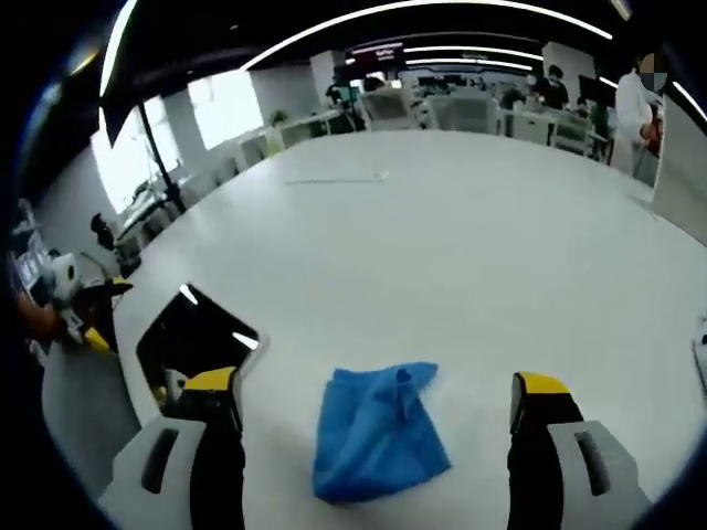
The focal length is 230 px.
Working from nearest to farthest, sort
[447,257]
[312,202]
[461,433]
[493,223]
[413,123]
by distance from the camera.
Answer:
[461,433] → [447,257] → [493,223] → [312,202] → [413,123]

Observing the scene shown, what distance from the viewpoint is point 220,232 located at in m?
0.432

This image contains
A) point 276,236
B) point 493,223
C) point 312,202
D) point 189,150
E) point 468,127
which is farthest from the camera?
point 189,150

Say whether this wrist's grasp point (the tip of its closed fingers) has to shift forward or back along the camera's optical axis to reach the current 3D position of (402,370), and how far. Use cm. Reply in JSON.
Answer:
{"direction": "forward", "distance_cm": 3.1}

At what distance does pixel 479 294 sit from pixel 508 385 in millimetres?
98

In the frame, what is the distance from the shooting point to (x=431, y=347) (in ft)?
0.605

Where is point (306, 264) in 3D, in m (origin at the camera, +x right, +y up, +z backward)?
(-0.076, 0.007, -0.293)

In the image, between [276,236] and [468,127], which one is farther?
[468,127]

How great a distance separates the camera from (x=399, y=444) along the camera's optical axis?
12.7cm

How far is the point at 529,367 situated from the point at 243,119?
16.985ft

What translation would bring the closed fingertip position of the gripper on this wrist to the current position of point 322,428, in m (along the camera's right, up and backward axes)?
(-0.044, -0.061, -0.012)

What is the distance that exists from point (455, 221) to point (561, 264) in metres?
0.163

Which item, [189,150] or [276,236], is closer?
[276,236]

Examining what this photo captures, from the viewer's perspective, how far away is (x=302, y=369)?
0.613 ft

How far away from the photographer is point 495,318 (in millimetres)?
191

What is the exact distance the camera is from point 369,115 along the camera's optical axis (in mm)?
1794

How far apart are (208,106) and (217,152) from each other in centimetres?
102.8

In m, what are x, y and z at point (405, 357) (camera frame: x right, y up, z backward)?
(0.033, -0.072, -0.182)

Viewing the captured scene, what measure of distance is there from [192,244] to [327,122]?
12.408ft

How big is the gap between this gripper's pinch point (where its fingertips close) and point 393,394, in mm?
40

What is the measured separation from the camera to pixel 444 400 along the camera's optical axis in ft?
0.489

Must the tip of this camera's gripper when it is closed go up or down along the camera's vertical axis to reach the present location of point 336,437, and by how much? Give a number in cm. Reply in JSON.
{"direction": "down", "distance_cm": 6.4}

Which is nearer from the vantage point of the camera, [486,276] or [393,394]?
[393,394]

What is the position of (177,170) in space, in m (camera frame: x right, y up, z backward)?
(-3.262, 1.719, -2.766)

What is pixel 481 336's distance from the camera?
181mm

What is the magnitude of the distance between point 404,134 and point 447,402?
0.944 meters

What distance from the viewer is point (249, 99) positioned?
3342mm
